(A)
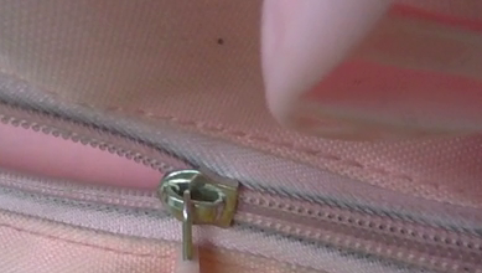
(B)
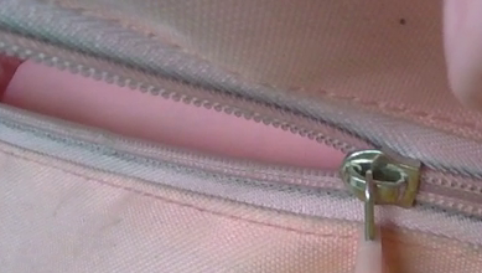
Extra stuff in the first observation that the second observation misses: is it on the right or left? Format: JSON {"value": "right"}
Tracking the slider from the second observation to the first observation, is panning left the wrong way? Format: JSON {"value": "no"}
